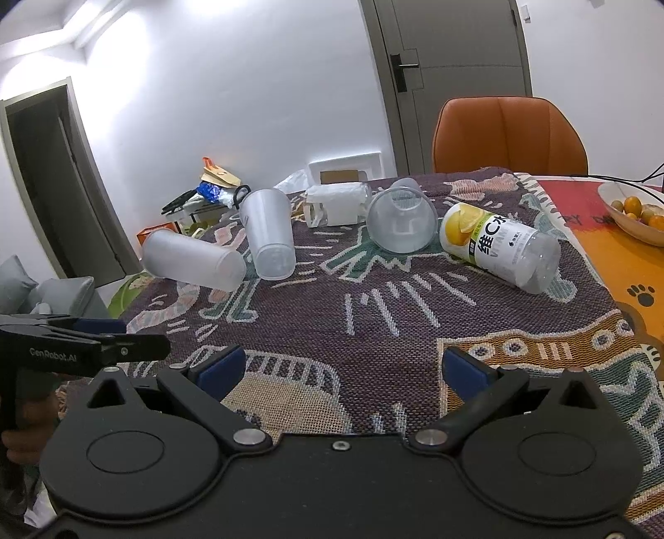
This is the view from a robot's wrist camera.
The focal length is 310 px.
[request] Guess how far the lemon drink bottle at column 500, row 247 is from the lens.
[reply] around 0.9 ft
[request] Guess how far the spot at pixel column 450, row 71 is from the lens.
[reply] around 4.4 ft
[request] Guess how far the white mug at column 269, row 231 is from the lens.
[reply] around 1.3 ft
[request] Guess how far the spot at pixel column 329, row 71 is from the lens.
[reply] around 4.8 ft
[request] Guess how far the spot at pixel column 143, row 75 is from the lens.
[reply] around 5.2 ft
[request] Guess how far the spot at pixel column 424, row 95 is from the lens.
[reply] around 4.7 ft
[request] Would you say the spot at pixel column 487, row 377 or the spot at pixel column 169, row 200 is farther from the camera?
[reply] the spot at pixel column 169, row 200
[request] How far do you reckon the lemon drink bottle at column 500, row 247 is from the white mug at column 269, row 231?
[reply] around 0.9 ft
